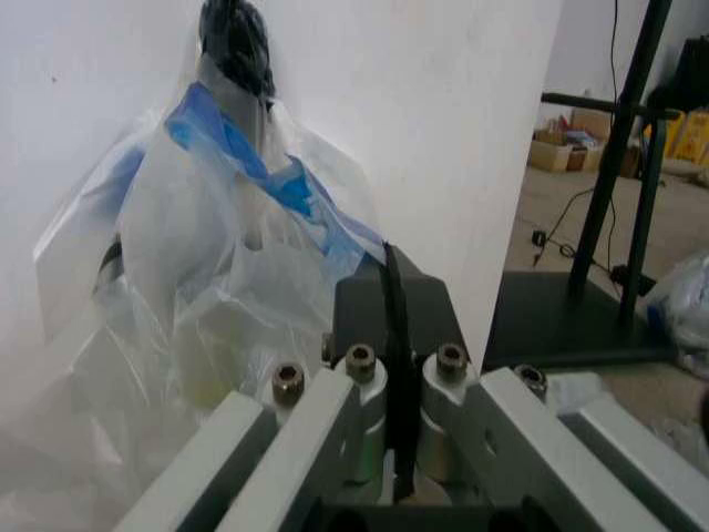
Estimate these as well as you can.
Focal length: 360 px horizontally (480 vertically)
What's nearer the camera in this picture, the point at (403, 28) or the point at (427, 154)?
The point at (403, 28) is closer to the camera.
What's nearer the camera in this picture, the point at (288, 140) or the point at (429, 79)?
The point at (288, 140) is closer to the camera.
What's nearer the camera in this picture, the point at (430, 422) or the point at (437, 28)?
The point at (430, 422) is closer to the camera.
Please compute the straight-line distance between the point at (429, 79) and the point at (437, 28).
I get 4.4 centimeters.
